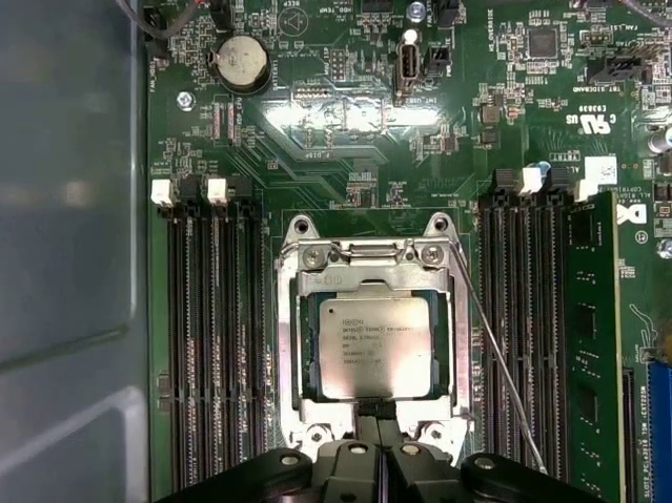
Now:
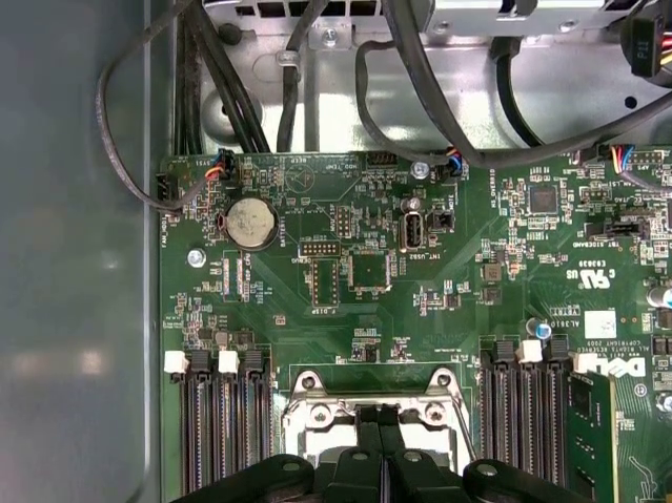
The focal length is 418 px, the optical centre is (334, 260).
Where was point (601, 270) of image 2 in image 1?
[601, 115]
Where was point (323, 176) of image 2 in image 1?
[317, 20]
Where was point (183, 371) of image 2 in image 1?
[171, 202]
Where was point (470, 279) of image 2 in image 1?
[467, 124]
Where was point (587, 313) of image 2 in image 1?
[587, 159]
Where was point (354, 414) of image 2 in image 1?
[349, 254]
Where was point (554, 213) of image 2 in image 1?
[554, 57]
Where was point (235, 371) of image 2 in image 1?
[225, 202]
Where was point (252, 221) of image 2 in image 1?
[244, 58]
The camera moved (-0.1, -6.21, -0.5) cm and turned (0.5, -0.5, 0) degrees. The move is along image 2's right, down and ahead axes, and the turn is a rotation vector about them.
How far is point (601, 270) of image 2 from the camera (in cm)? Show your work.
In image 1: (601, 115)
Lens distortion: small
With the camera's turn undone = (601, 115) rotated by (-0.5, 0.5, 0) degrees = (605, 118)
Disparity in y = 118 − 270 = -152 px
Pixels from centre = 118 − 260 = -142 px
Depth = (focal length × move down − pixels from centre × move ahead) ÷ disparity = (418 × (-6.21) − (-142) × (-0.5)) ÷ (-152) = (-2595.78 − 71) ÷ (-152) = -2666.78 ÷ (-152) = 17.5 cm
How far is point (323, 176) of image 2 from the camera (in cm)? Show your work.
In image 1: (317, 20)
Lens distortion: small
With the camera's turn undone = (317, 20) rotated by (-0.5, 0.5, 0) degrees = (321, 25)
Disparity in y = 25 − 176 = -151 px
Pixels from centre = 25 − 260 = -235 px
Depth = (focal length × move down − pixels from centre × move ahead) ÷ disparity = (418 × (-6.21) − (-235) × (-0.5)) ÷ (-151) = (-2595.78 − 117.5) ÷ (-151) = -2713.28 ÷ (-151) = 18.0 cm
